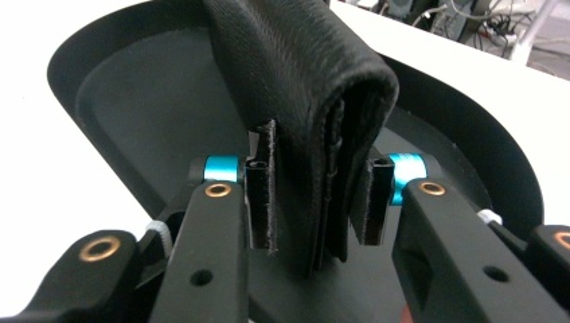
The point at 97,220 is at a depth of 144mm.
Depth-wise, of the point at 282,261 and the point at 434,234, the nearer is the point at 434,234.
Along the camera's viewing axis, the point at 293,197 is 105mm out.
The estimated depth of the point at 426,202 from the camera is 70mm.
Of the point at 53,174 and the point at 194,284, the one in front from the camera's view is the point at 194,284.
The distance from the point at 53,174 to the point at 293,197 is 146mm.
